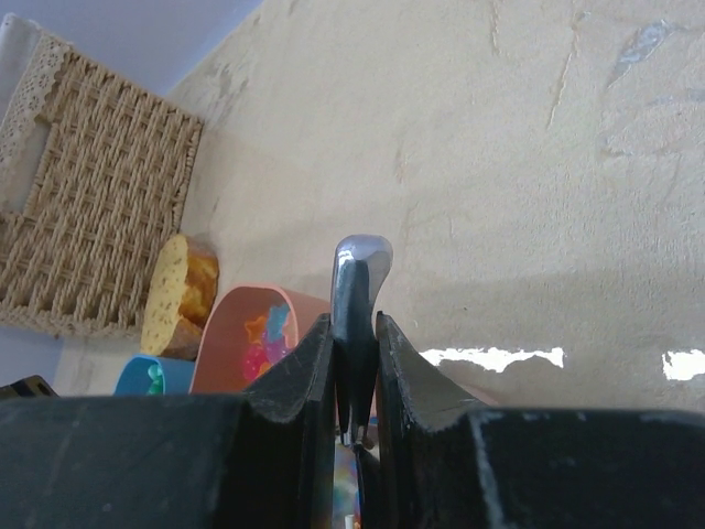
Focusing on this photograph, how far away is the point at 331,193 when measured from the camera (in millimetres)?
287

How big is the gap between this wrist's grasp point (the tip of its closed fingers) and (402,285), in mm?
79

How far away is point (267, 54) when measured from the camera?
414 mm

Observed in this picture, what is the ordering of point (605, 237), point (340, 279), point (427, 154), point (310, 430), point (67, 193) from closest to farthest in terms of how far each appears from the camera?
point (310, 430), point (340, 279), point (605, 237), point (427, 154), point (67, 193)

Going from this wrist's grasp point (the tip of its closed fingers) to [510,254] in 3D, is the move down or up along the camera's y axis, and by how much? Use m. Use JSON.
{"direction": "up", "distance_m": 0.025}

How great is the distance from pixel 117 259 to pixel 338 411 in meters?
0.36

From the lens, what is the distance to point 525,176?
0.19 metres

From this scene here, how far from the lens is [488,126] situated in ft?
0.70

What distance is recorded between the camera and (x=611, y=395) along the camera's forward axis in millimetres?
148

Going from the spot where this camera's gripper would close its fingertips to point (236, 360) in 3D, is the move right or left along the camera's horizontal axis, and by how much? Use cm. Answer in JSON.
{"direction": "left", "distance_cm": 7.9}

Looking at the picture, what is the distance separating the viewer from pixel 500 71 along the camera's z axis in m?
0.22

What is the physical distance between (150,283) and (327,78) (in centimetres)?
26.1

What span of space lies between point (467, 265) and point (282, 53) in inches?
11.73

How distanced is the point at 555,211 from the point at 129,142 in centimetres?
40.4

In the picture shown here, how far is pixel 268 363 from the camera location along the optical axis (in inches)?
10.44

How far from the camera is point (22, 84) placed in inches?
14.11

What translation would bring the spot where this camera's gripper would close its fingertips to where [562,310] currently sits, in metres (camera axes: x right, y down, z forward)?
(0.079, -0.003, 0.017)

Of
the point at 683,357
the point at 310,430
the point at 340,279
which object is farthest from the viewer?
the point at 683,357

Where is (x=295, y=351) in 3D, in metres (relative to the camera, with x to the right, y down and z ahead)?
(-0.016, 0.020, 0.108)

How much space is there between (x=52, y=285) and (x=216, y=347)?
0.20 m

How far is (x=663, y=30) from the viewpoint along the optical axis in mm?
166

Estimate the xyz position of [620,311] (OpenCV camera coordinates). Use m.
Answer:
(0.092, 0.014, 0.152)

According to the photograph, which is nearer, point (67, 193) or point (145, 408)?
point (145, 408)

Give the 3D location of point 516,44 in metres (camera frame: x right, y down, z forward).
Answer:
(0.077, -0.113, 0.213)

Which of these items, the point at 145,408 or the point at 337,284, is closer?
the point at 145,408

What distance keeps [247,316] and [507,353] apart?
0.16 meters

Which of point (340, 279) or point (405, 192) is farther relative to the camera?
point (405, 192)
